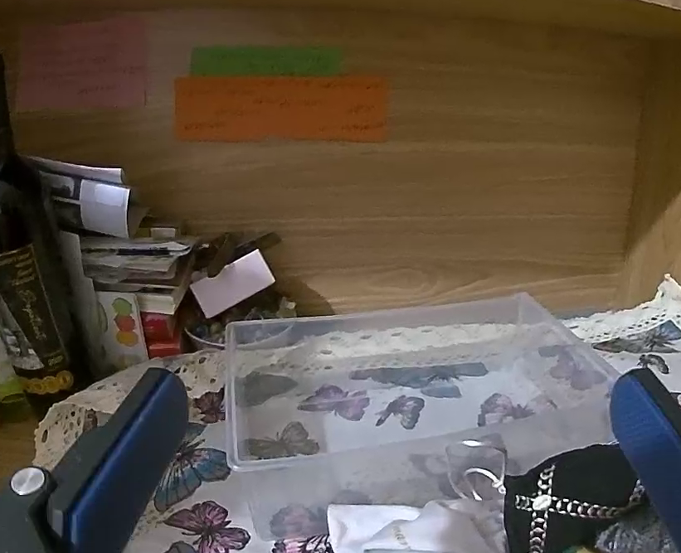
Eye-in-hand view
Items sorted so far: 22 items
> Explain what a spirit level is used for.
A spirit level is used to check whether a surface is perfectly horizontal or vertical.
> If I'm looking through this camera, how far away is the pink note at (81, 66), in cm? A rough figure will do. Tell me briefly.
Depth: 43 centimeters.
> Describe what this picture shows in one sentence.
Two blue gripper fingers frame a clear plastic container on a butterfly-patterned cloth, with a dark bottle, stacked papers and colored notes against a wooden backing.
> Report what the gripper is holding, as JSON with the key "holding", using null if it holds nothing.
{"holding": null}
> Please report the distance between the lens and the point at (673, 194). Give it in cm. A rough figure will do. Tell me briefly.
About 48 centimeters.
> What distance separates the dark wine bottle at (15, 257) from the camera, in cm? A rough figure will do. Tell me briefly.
It's about 30 centimeters away.
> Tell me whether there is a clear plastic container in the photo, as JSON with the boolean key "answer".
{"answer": true}
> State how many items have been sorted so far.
22 items
